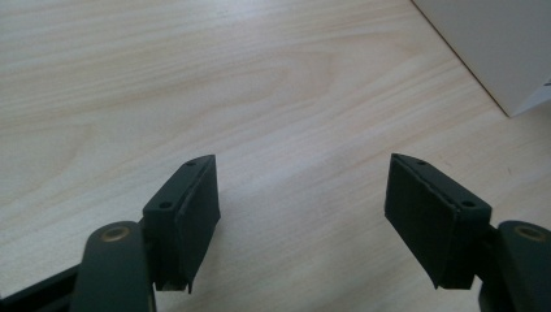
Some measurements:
* **viewer distance to point (387,18):** 18 cm.
* **camera depth of point (221,115):** 14 cm.
* **direct distance point (437,108)–point (387,18):** 7 cm.
* **point (412,91) camera depth:** 16 cm.
* **the white box seen at (494,44) depth (from camera):** 15 cm.
